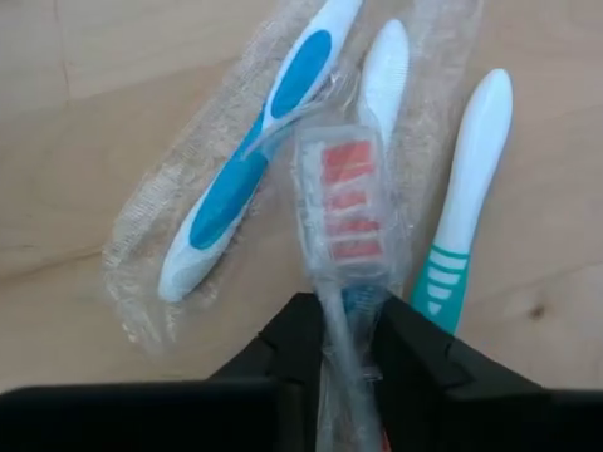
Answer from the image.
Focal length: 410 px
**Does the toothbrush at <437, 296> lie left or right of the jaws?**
Going by the photo, right.

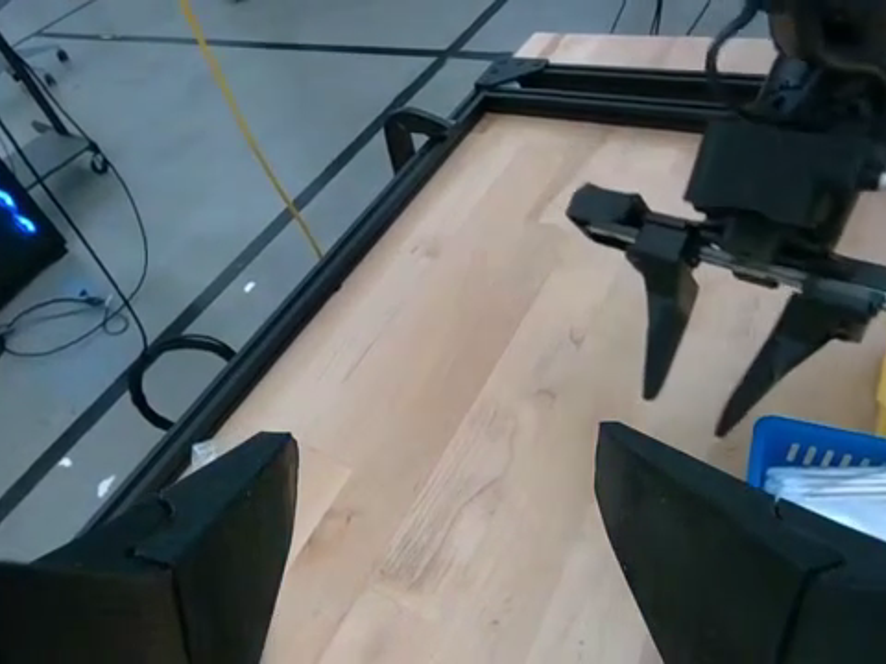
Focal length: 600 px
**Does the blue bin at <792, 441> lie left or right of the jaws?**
Going by the photo, right.

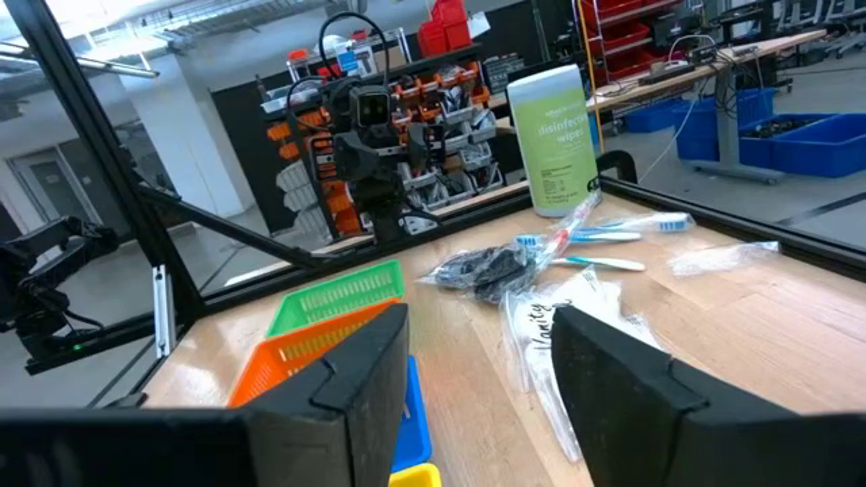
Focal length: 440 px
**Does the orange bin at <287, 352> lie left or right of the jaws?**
Going by the photo, left.

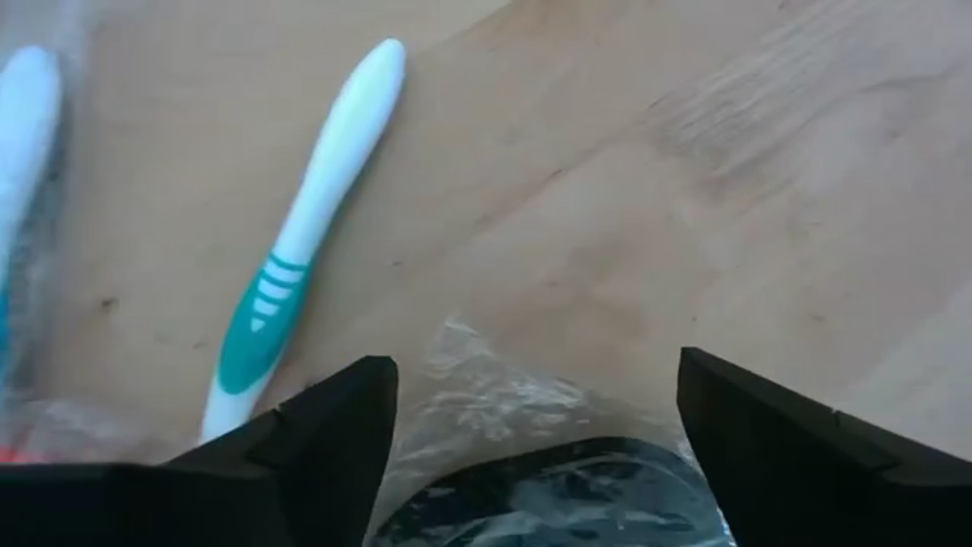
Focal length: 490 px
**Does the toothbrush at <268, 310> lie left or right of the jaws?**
Going by the photo, left.

